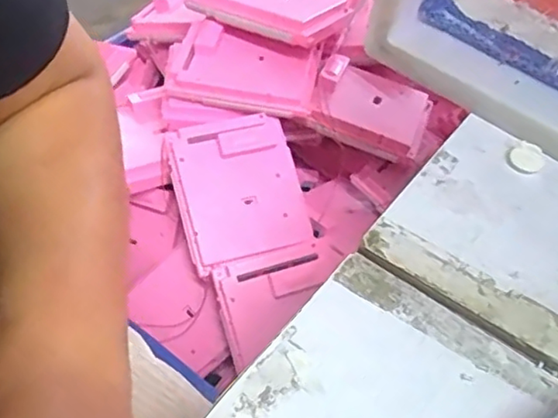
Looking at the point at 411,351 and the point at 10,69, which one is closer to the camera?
the point at 10,69

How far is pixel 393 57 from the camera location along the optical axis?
499 millimetres

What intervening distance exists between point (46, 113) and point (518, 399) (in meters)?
0.283

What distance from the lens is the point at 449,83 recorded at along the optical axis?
1.544ft

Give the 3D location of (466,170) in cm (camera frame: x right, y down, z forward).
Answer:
(12.8, -2.6, 42.9)

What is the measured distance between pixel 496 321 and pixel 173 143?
41.9cm

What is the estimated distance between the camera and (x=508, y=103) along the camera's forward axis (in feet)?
1.497

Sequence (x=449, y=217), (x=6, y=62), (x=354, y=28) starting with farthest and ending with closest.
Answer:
(x=354, y=28)
(x=449, y=217)
(x=6, y=62)

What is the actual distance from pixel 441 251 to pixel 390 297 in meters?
0.045

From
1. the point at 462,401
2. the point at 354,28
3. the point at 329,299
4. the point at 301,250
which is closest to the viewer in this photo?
the point at 462,401

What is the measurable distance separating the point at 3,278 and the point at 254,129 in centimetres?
46.6

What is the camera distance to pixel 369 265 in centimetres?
37.7

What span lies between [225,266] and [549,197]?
322 mm

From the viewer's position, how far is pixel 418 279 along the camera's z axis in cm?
36.7

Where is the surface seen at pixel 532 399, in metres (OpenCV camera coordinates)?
(0.134, 0.101, 0.327)

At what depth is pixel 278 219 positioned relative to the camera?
0.660 m

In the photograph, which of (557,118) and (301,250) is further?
(301,250)

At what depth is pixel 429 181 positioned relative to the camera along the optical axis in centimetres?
41.9

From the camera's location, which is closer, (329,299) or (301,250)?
(329,299)

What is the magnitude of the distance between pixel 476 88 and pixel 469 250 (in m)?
0.145

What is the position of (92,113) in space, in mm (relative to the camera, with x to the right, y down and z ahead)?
(-97, -50, 324)

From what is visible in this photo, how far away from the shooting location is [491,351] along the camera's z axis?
0.345 metres

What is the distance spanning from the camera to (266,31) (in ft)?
2.275
